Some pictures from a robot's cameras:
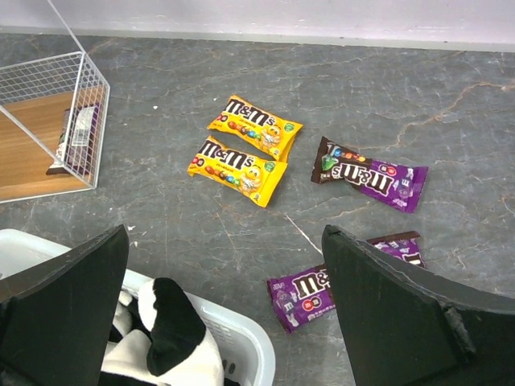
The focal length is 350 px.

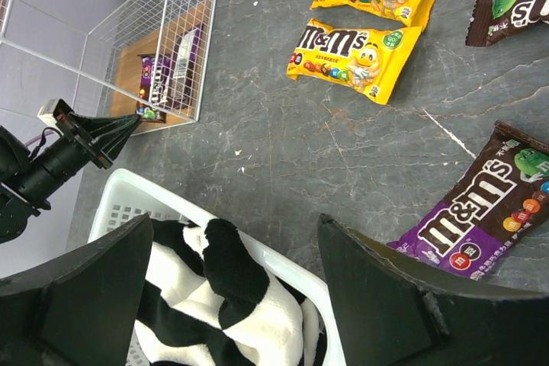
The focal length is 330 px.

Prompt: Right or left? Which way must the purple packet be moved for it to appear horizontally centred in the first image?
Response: left

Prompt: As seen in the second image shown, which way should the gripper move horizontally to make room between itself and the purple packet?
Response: left

